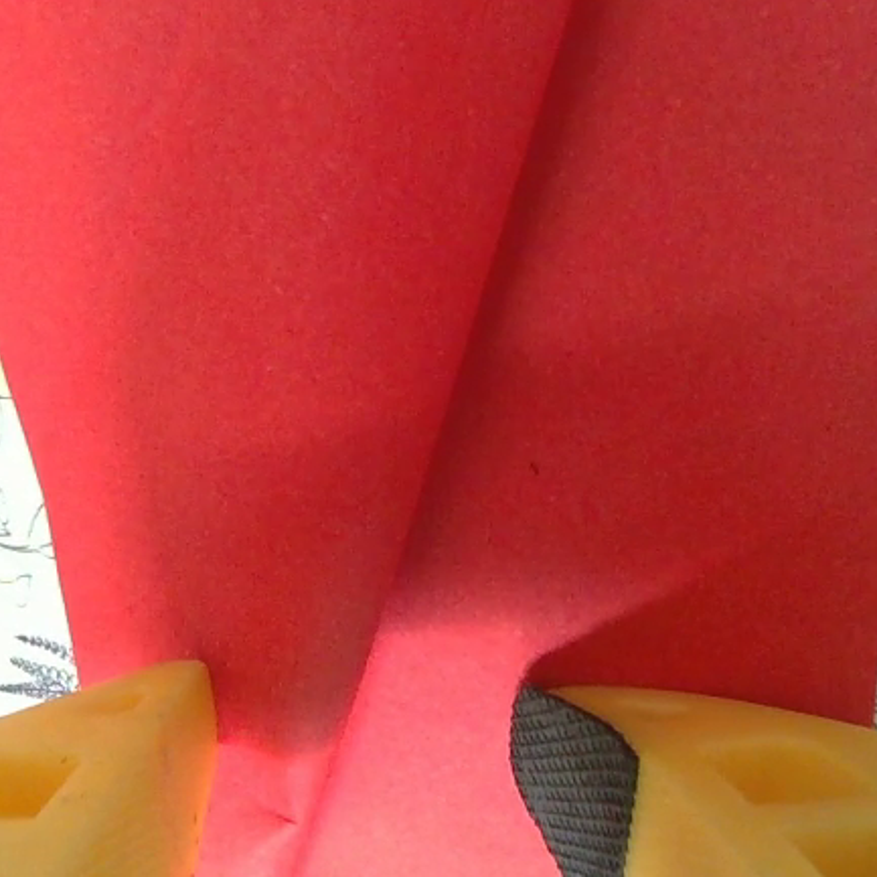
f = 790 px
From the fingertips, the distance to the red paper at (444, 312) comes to 5.1 cm.
